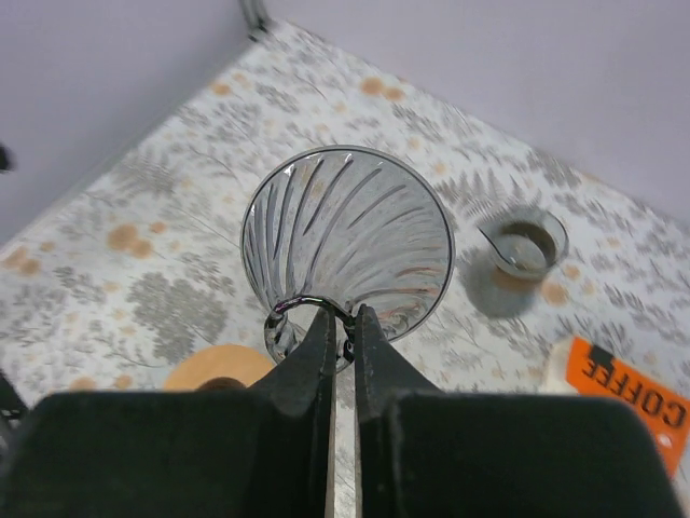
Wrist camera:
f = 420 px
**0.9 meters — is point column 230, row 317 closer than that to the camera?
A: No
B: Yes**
B: Yes

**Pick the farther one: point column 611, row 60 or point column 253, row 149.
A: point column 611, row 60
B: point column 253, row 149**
B: point column 253, row 149

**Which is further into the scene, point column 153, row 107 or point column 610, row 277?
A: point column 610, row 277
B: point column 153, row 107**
B: point column 153, row 107

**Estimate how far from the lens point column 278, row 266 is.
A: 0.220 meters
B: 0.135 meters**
A: 0.220 meters

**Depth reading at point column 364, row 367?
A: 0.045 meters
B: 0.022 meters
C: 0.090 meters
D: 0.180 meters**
C: 0.090 meters

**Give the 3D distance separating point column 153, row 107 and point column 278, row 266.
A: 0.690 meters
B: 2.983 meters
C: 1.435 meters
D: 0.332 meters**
A: 0.690 meters

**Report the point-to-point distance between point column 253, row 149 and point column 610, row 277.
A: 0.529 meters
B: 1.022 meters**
A: 0.529 meters

